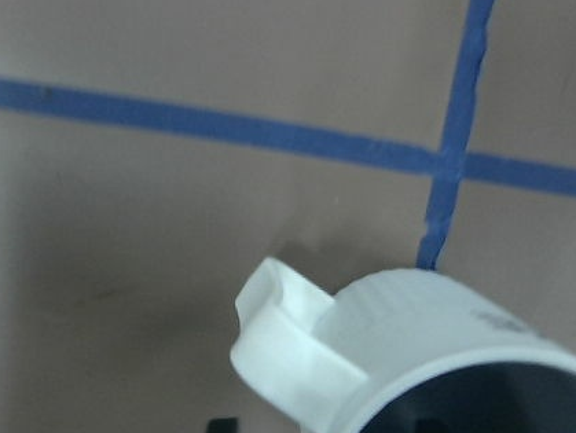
the cup @ (480, 352) distance from viewpoint: 0.14 m.
the spot at pixel (74, 352) distance from viewpoint: 0.22 m.
the spot at pixel (455, 95) distance from viewpoint: 0.22 m.
